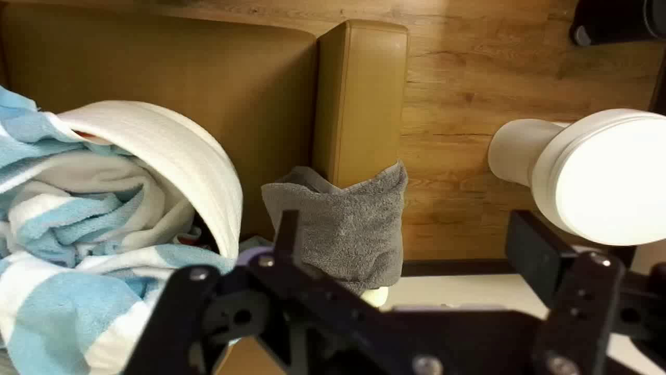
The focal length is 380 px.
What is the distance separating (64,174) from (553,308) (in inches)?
20.67

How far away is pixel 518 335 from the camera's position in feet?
0.287

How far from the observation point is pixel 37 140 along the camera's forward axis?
1.351 feet

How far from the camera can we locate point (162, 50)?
0.698 m

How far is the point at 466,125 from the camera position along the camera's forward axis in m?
1.355

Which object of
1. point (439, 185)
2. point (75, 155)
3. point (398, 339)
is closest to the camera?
point (398, 339)

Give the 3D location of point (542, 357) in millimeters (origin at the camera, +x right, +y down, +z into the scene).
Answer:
(39, 31, 71)

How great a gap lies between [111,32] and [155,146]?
37.8 cm

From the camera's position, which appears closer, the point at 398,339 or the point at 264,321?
the point at 398,339

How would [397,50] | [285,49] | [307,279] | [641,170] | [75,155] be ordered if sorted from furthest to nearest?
[641,170] > [285,49] > [397,50] > [75,155] > [307,279]

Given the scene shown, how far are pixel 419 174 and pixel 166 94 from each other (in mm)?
920

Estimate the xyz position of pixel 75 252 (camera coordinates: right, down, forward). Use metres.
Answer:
(-0.344, 0.085, 0.505)

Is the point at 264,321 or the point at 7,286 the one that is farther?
the point at 7,286

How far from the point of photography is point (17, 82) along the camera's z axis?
680mm

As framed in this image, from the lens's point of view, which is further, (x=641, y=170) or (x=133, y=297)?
(x=641, y=170)

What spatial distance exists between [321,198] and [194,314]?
48.1 centimetres

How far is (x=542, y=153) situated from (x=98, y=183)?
1.023 metres

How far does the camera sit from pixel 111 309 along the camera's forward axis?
1.405ft

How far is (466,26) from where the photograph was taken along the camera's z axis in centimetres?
125.4

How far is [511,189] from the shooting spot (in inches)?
57.55

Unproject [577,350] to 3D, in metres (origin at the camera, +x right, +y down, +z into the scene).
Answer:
(0.046, 0.030, 0.072)

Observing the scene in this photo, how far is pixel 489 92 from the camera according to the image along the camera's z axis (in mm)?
1337

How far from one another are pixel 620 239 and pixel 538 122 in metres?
0.476
